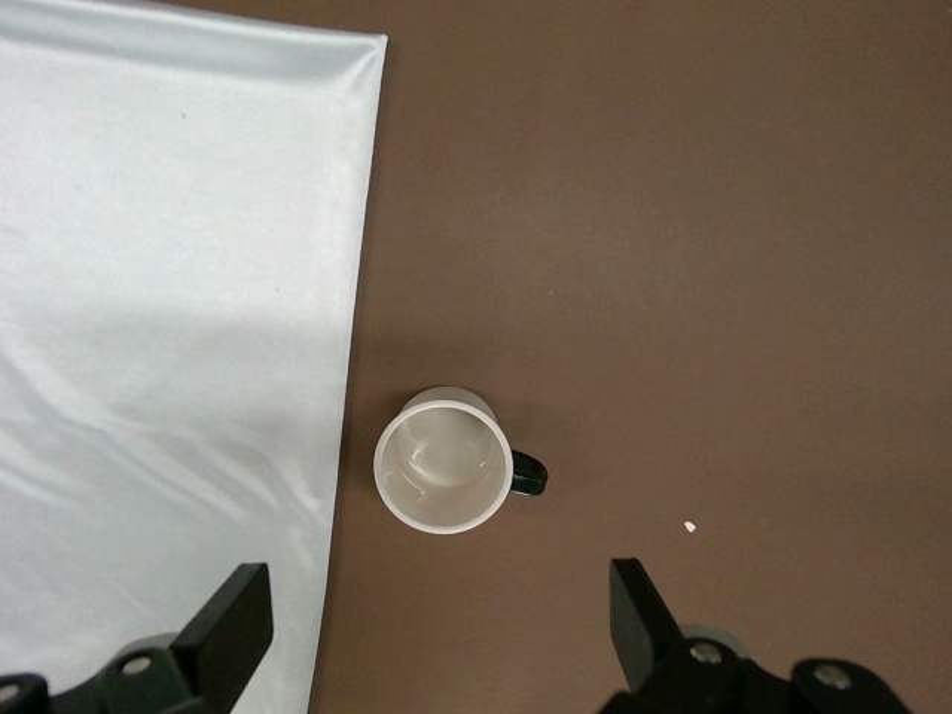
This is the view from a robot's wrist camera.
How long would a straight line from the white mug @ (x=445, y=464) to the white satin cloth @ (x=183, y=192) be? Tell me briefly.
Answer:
Roughly 302 mm.
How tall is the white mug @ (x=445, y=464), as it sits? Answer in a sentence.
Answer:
It stands 88 mm high.
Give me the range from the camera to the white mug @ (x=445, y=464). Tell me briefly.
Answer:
About 480 mm.
